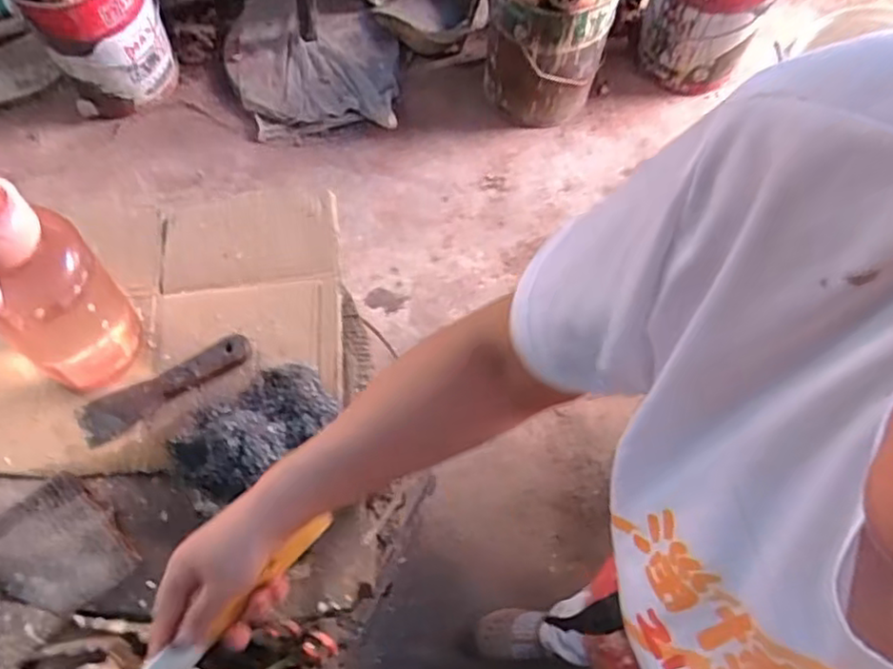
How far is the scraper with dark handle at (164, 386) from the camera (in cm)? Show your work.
Opposite edges: (82, 429), (252, 350)
Physical size ≈ 18.6 cm
Size in pixels = √((252 - 82)² + (429 - 350)²) = 187 px
Focal length ≈ 670 px
Depth = focal length × physical size / size in pixels = 670 × 18.6 / 187 = 66.6 cm
